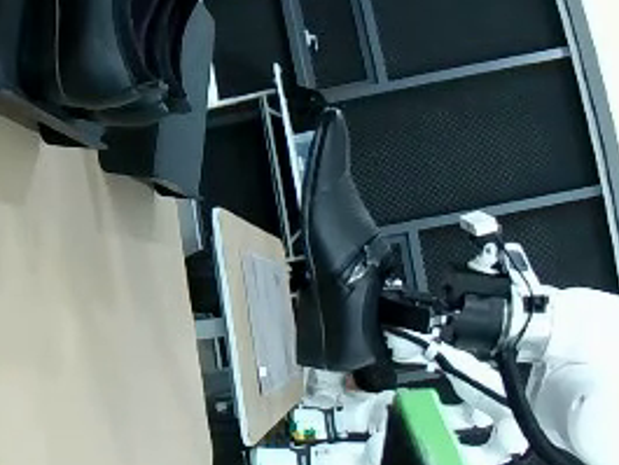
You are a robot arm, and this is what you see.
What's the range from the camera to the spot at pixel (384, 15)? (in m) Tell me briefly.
The distance between the lens and the spot at pixel (384, 15) is 4.967 meters.
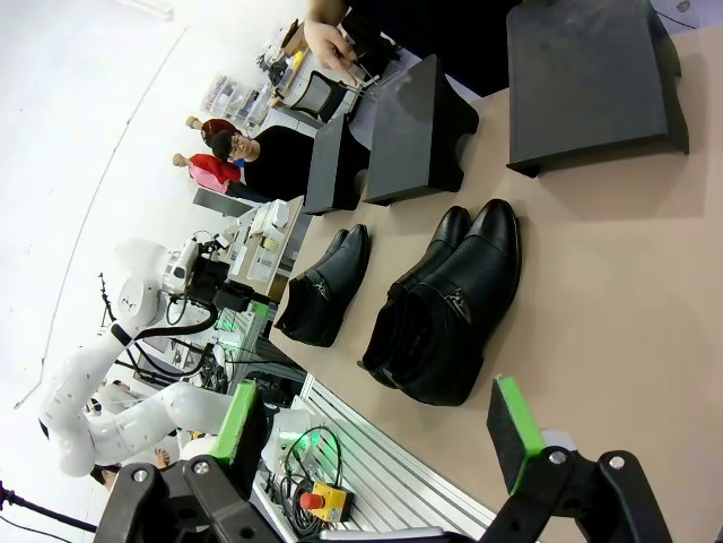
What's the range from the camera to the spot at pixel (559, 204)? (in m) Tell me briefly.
The distance between the lens and the spot at pixel (559, 204) is 0.448 meters.
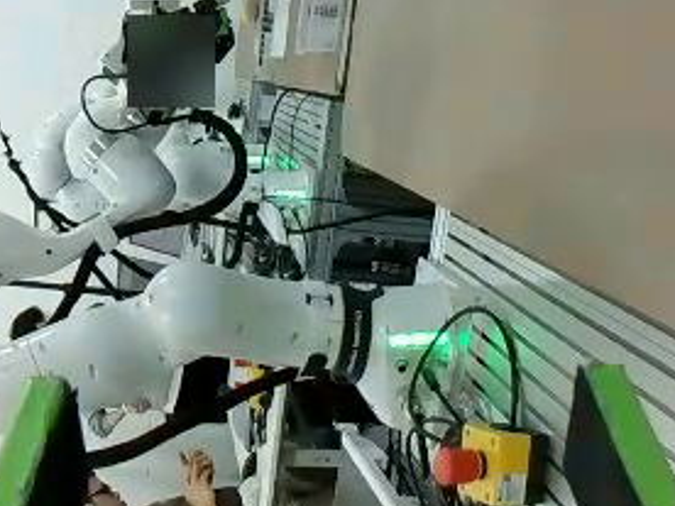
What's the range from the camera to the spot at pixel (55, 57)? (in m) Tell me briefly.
The distance between the lens and the spot at pixel (55, 57) is 5.110 meters.
